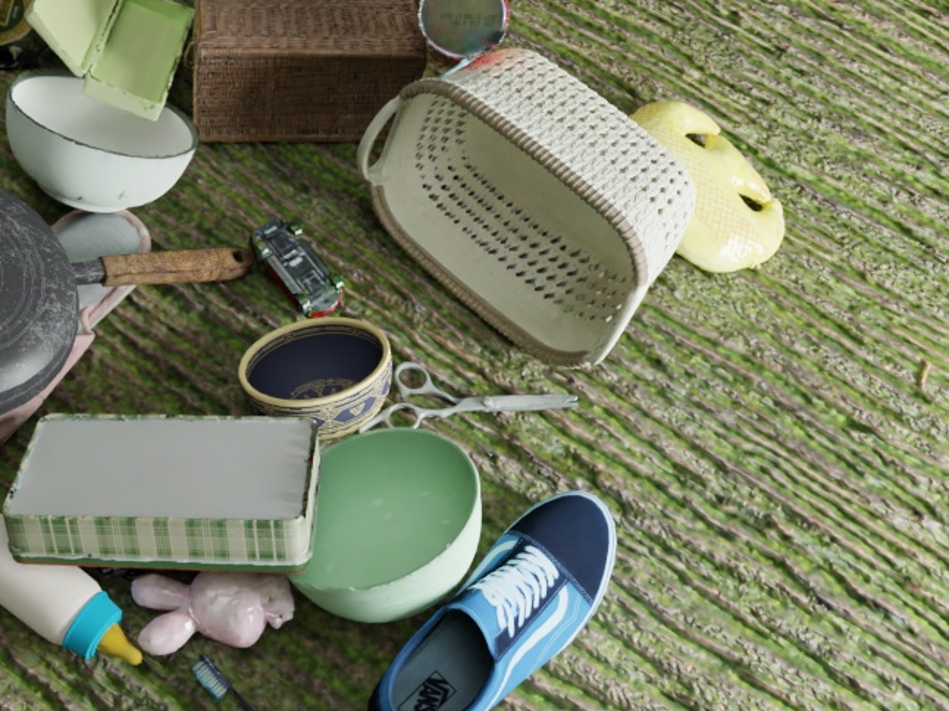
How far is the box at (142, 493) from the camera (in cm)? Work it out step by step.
Edge pixels: (11, 485), (315, 495)
Physical span ≈ 20.7 cm
Span in pixels = √((315 − 11)² + (495 − 485)²) = 304 px
Focal length ≈ 1350 px
Distance = focal length × physical span ÷ span in pixels = 1350 × 20.7 ÷ 304 = 91.9 cm
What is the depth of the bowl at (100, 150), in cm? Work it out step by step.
Edge pixels: (4, 105), (188, 166)
Physical span ≈ 15.5 cm
Span in pixels = √((188 − 4)² + (166 − 105)²) = 194 px
Distance = focal length × physical span ÷ span in pixels = 1350 × 15.5 ÷ 194 = 107.9 cm
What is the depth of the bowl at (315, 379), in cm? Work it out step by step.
Edge pixels: (237, 375), (393, 375)
Physical span ≈ 11.6 cm
Span in pixels = 393 − 237 = 156 px
Distance = focal length × physical span ÷ span in pixels = 1350 × 11.6 ÷ 156 = 100.4 cm
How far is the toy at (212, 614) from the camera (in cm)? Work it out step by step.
Edge pixels: (135, 603), (293, 597)
Physical span ≈ 10.9 cm
Span in pixels = √((293 − 135)² + (603 − 597)²) = 158 px
Distance = focal length × physical span ÷ span in pixels = 1350 × 10.9 ÷ 158 = 93.1 cm
